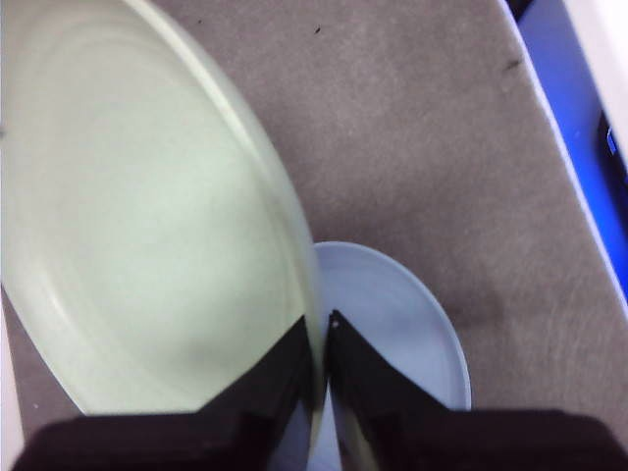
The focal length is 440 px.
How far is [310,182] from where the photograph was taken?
0.37m

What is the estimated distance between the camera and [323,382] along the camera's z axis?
0.12 m

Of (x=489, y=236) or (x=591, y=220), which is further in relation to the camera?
(x=489, y=236)

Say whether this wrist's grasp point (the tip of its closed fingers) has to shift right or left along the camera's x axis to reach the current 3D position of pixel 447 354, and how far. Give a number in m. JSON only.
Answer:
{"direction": "right", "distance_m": 0.084}

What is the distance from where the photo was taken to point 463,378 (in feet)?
0.94

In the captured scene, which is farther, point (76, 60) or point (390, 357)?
point (390, 357)

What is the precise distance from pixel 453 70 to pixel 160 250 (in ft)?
0.77

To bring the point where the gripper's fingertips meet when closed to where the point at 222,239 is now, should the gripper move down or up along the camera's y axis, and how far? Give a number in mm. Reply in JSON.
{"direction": "up", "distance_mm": 26}

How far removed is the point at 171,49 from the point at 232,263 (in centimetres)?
6.8

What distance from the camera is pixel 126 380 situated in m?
0.20

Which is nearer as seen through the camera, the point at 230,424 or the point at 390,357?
the point at 230,424

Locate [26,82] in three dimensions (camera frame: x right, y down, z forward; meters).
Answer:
(-0.107, -0.056, 0.162)

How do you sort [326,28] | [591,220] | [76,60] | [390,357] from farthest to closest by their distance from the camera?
[326,28]
[390,357]
[591,220]
[76,60]

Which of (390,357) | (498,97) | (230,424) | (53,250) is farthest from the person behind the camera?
(390,357)

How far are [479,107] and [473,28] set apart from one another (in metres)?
0.05

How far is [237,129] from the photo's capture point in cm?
10.1

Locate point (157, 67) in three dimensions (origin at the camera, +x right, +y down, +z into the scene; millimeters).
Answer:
(-47, -49, 130)

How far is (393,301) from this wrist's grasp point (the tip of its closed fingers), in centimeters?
19.8

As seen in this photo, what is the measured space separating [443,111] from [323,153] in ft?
0.33

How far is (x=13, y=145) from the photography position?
18.1 centimetres

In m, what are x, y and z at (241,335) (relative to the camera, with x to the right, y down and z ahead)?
(-0.028, 0.035, 0.158)

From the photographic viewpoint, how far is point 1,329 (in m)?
0.68

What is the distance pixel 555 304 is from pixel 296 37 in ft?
0.93

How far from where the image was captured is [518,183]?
284mm

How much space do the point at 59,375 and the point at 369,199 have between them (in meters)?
0.23

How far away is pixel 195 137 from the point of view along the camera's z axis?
5.32 inches

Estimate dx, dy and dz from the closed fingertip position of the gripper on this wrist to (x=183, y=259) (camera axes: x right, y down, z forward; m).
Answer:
(-0.050, -0.018, 0.030)
